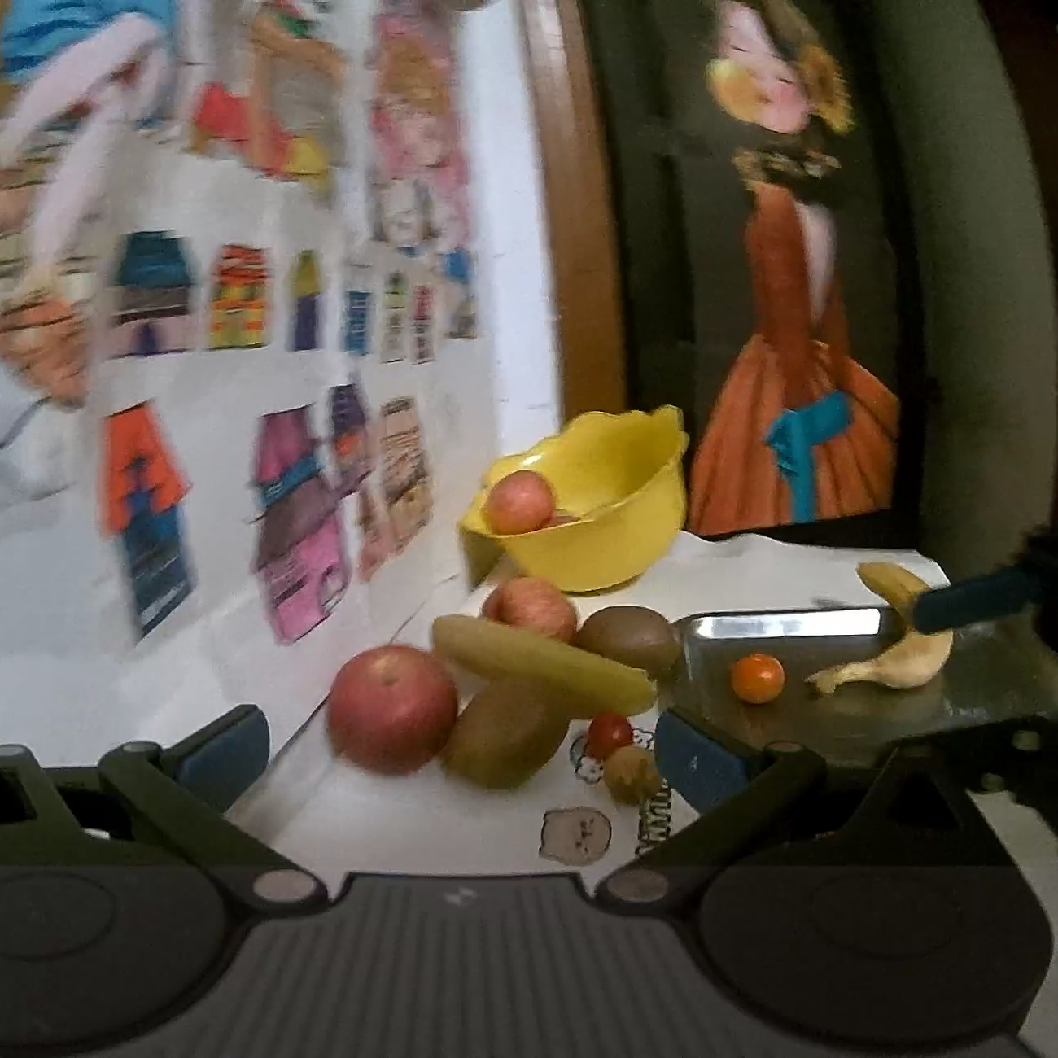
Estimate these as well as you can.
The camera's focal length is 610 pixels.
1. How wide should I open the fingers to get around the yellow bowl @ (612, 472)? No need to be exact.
Close to 17 centimetres.
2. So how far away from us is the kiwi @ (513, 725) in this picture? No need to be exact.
Depth: 28 centimetres.
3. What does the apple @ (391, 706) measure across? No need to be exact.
Somewhere near 7 centimetres.
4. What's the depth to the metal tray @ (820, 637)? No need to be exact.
About 40 centimetres.
